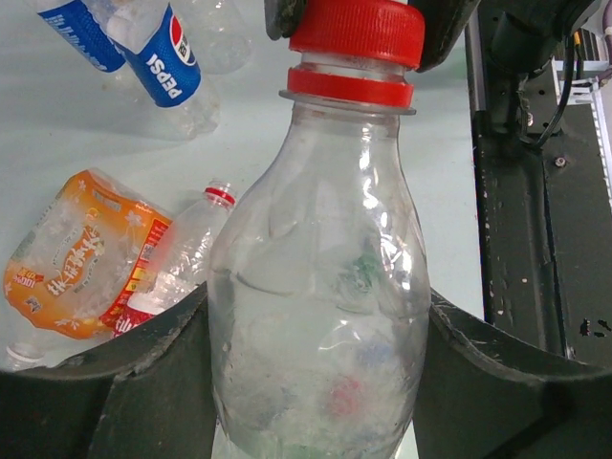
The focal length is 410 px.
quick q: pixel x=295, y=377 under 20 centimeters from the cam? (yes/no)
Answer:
Yes
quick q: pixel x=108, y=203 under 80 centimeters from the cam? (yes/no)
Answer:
Yes
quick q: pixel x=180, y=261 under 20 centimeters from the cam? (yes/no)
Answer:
No
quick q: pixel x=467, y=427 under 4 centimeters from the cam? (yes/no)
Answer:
No
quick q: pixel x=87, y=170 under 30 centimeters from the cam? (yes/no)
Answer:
No
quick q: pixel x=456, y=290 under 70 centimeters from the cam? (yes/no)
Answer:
Yes
